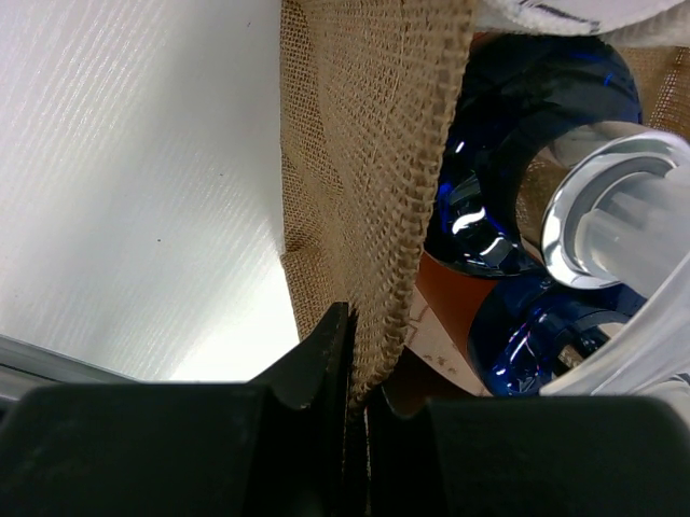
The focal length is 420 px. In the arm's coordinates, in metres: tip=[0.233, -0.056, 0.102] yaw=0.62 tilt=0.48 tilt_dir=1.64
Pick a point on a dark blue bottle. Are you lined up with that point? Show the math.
Dark blue bottle: pixel (533, 88)
Spot straight below the gripper: (310, 221)
Gap right in the picture ≈ 0.027 m
Gap up in the picture ≈ 0.077 m
Picture right, in the arm's axes = (cos(yaw), sin(yaw)) = (cos(0.62), sin(0.62)) = (0.814, 0.581)
Picture up, in the arm's axes = (-sin(yaw), cos(yaw)) = (-0.581, 0.814)
Move = gap right · picture right + gap up · picture up = 0.027 · (0.814, 0.581) + 0.077 · (-0.581, 0.814) = (-0.023, 0.078) m
Target = tip + move = (0.233, -0.056) + (-0.023, 0.078) = (0.210, 0.022) m
Distance to move = √((-0.023)² + 0.078²) = 0.081 m
Lined up (within 0.02 m)? 0.081 ≥ 0.02, so no
